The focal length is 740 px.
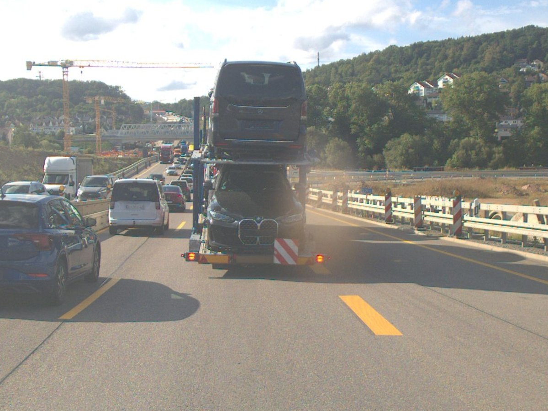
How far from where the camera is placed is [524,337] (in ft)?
26.2

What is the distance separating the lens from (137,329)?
325 inches

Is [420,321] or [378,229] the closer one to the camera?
[420,321]

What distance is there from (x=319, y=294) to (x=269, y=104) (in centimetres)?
391

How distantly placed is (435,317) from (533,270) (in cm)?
653

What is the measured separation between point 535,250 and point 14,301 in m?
13.7

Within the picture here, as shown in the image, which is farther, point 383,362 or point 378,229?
point 378,229

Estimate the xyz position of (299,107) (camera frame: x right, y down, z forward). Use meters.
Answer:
(0.46, -1.71, 13.49)

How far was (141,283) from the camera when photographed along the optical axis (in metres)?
12.1

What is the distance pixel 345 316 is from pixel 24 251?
13.2ft

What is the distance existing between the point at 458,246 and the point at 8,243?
48.2 ft

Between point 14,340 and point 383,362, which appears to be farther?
point 14,340

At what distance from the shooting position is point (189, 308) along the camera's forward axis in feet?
31.6

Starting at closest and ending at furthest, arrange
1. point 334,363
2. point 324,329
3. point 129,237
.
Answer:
point 334,363
point 324,329
point 129,237

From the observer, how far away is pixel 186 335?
7916 millimetres

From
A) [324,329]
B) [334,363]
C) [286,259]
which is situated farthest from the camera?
[286,259]

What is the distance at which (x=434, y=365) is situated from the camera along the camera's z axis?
6706 mm

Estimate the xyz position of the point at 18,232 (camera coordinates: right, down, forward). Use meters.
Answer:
(-3.13, 0.31, 8.90)

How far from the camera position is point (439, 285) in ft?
40.7

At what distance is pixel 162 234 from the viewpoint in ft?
79.6

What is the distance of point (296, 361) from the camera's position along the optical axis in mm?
6718

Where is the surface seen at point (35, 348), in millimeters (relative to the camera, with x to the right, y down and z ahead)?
(-2298, 1314, 7029)

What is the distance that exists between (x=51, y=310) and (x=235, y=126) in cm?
534
